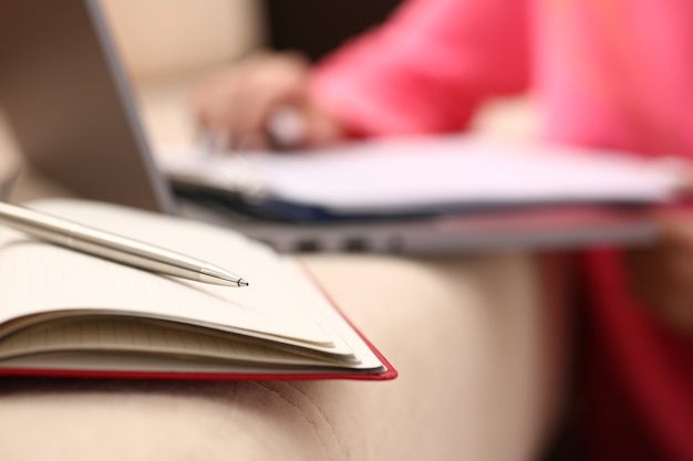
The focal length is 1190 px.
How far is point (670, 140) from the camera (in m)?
0.75
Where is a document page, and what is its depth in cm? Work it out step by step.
Pixel: (433, 176)
Opposite edges: (163, 163), (676, 180)
Size in pixels = √((676 − 163)² + (180 − 163)²) = 513 px
Physical size ≈ 28.0 cm
Distance from the camera = focal length × physical size ÷ size in pixels = 1190 × 28.0 ÷ 513 = 65.0 cm
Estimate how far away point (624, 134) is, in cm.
76.3
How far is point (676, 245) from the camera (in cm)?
66.7
